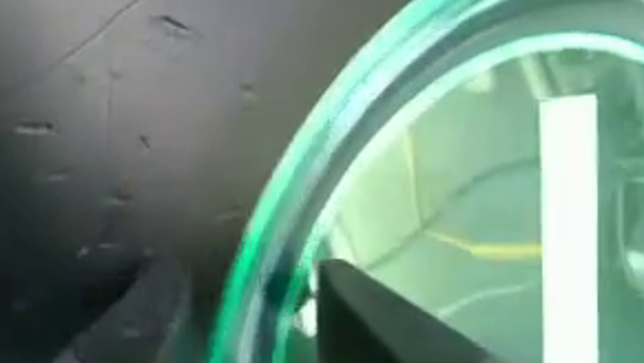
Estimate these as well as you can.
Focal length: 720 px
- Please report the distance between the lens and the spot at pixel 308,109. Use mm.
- 101 mm.
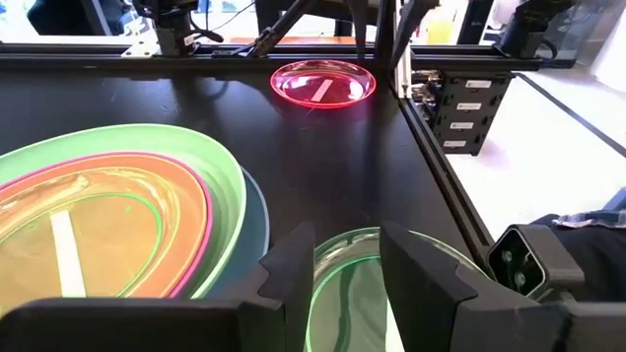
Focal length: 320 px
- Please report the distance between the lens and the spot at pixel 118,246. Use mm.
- 248 mm.
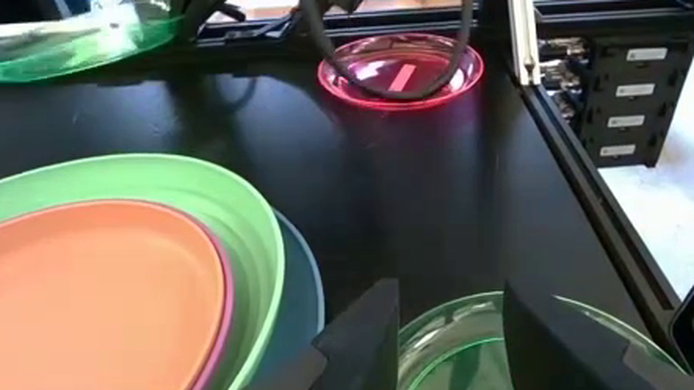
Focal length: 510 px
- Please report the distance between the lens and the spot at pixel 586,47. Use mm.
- 568 mm.
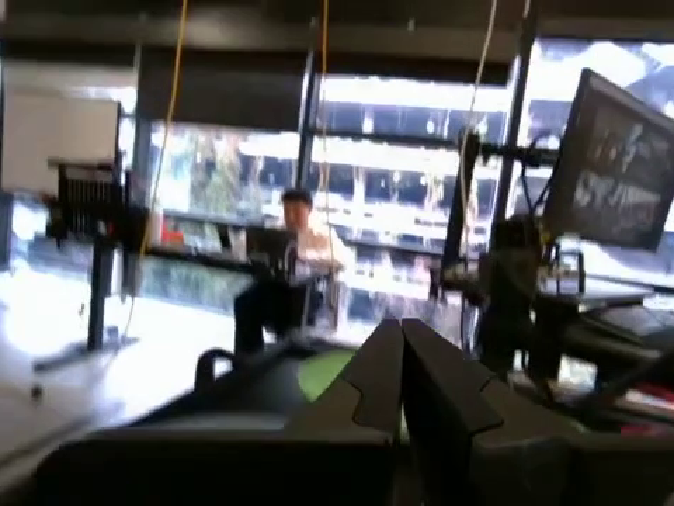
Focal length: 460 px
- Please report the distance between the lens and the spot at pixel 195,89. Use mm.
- 3526 mm.
